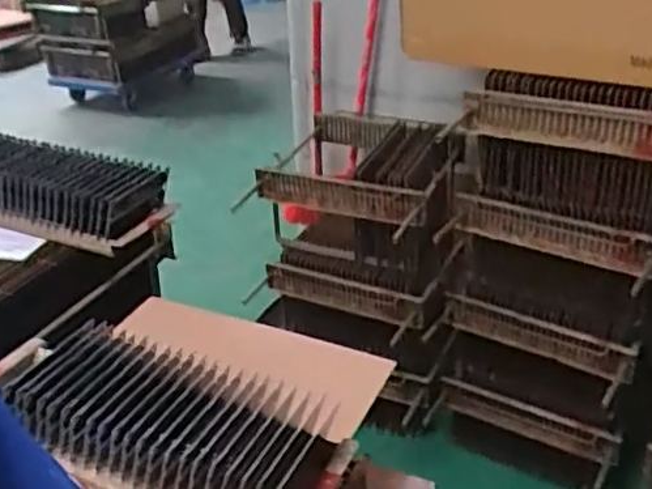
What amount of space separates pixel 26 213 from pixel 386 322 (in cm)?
88.3

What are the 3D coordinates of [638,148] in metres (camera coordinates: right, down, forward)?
(0.554, -0.170, 1.369)

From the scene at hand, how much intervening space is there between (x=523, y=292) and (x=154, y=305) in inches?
33.20

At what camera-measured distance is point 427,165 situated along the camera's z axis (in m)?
2.019

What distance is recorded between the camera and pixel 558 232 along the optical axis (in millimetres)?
1548

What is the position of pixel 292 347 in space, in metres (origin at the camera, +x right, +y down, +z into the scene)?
(-0.053, 0.161, 1.197)

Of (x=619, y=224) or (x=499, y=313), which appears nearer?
(x=619, y=224)

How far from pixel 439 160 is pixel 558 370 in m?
0.622

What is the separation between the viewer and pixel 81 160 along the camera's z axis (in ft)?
4.441

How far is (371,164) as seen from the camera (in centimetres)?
197.5

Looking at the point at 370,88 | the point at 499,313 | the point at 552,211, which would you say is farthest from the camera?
the point at 370,88

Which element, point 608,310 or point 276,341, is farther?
point 608,310

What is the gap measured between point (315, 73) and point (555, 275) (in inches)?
33.99

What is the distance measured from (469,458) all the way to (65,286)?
114.2 cm

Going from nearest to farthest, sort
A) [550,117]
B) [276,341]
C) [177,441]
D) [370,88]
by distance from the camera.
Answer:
1. [177,441]
2. [276,341]
3. [550,117]
4. [370,88]

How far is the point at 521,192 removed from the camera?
160.2cm

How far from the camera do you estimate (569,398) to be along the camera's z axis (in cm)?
170.3

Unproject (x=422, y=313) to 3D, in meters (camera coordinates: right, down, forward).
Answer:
(0.226, 0.160, 1.788)

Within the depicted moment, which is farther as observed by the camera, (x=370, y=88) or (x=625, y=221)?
(x=370, y=88)

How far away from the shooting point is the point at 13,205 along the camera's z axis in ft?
4.385

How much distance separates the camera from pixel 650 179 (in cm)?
141.0

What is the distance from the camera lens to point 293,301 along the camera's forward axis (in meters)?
1.955

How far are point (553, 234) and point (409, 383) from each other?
1.805ft
